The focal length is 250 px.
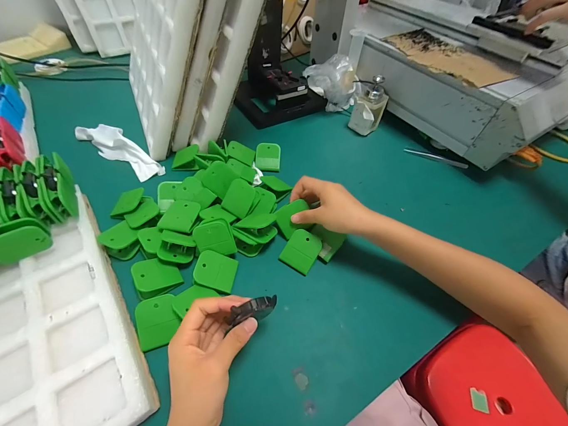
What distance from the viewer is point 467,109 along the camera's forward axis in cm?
45.3

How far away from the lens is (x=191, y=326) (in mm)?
242

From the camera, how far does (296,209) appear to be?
0.38 metres

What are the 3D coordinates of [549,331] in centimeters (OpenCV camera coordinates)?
(26.8, 12.0, 25.4)

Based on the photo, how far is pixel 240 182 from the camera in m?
0.39

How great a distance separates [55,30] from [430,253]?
1.13 m

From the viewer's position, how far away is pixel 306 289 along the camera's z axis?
35.1 cm

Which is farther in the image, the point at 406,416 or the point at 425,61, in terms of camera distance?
the point at 425,61

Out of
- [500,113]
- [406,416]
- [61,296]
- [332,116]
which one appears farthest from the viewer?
[332,116]

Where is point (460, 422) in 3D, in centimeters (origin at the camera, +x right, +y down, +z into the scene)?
(34.2, 40.6, 48.8)

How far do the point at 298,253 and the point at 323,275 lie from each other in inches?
1.86

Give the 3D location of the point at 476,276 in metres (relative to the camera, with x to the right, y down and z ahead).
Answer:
(0.221, 0.073, 0.290)

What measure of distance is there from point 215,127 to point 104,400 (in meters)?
0.40

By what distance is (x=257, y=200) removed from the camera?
40.9 centimetres

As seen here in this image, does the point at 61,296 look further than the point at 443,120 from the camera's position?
No

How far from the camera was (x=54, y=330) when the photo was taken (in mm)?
278

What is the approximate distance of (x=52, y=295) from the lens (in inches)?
12.06

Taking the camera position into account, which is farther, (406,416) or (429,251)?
(406,416)

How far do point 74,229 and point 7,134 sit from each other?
0.21 metres

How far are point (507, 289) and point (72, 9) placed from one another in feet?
3.60

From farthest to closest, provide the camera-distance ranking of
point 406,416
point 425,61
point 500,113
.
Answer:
point 425,61, point 500,113, point 406,416

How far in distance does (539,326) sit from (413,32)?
614 mm

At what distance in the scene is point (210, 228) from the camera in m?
0.34
